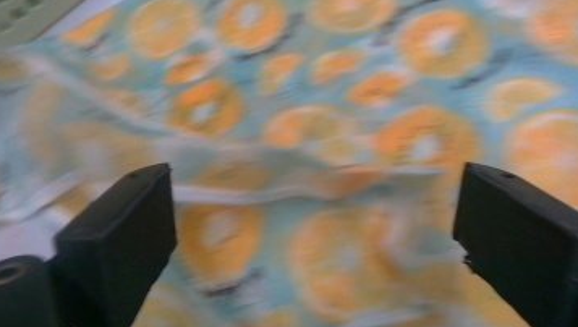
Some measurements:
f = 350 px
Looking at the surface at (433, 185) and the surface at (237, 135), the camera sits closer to the surface at (433, 185).
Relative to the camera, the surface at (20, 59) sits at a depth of 0.273 metres.
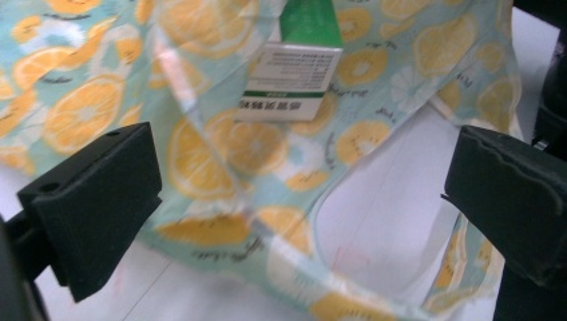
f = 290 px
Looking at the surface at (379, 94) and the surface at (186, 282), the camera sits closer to the surface at (186, 282).
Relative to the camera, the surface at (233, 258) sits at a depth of 0.150 metres.
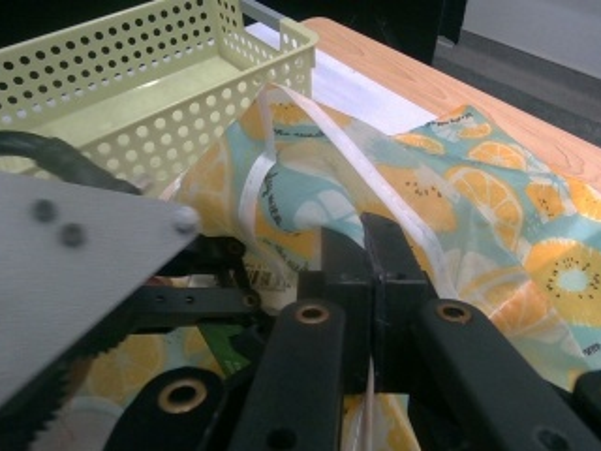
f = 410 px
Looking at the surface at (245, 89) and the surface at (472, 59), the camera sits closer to the surface at (245, 89).
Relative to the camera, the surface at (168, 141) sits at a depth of 0.343 metres.
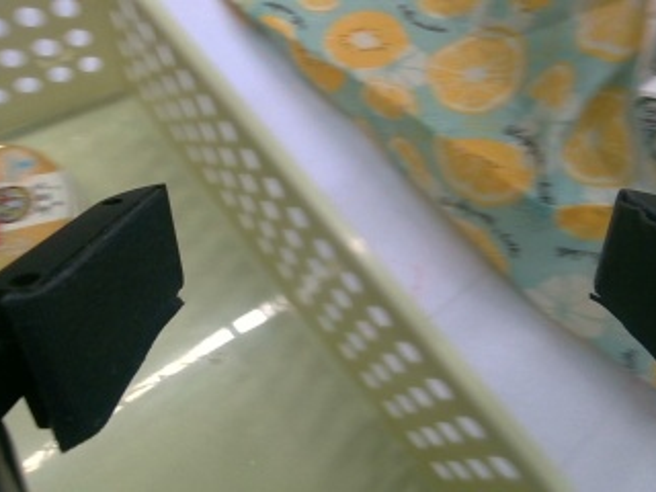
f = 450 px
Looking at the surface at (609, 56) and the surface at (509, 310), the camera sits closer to the surface at (609, 56).
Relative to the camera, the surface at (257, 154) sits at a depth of 0.164 metres.
